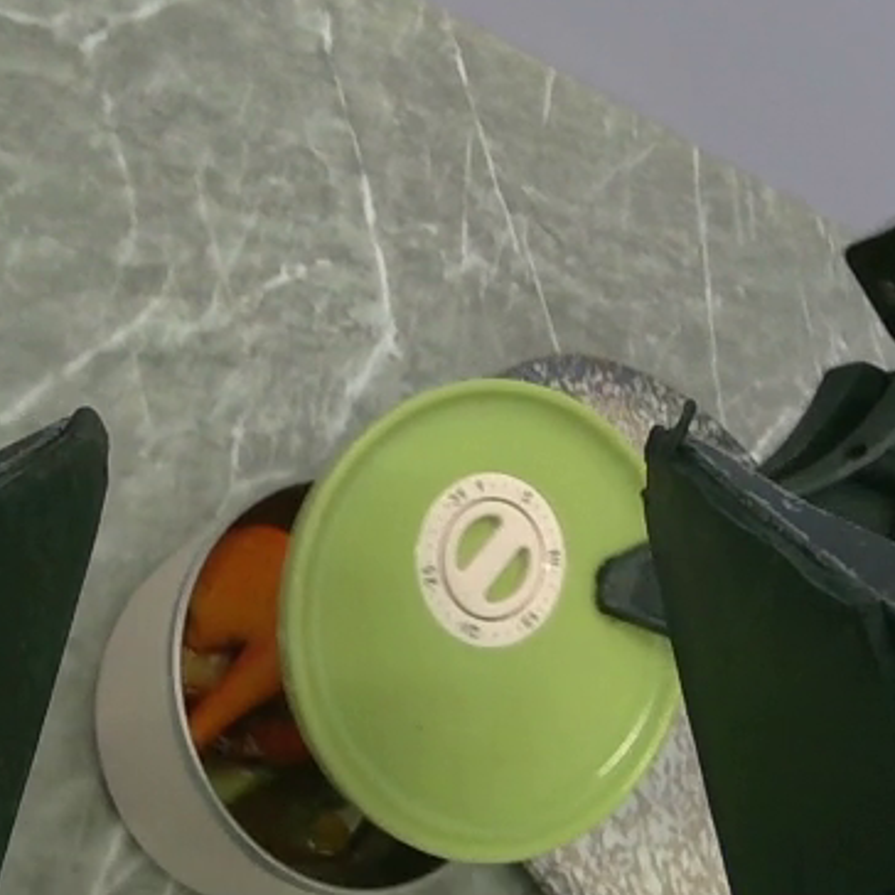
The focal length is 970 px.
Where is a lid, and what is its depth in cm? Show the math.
Position in the image: (465, 692)
Edges: (436, 391), (510, 860)
Span in the image = √((510 - 436)² + (860 - 391)²) = 475 px
Physical span ≈ 11.0 cm
Depth = focal length × physical span / span in the image = 970 × 11.0 / 475 = 22.5 cm
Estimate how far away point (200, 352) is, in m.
0.37
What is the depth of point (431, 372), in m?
0.44
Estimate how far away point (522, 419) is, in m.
0.25
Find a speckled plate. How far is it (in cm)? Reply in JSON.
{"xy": [650, 856], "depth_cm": 37.1}
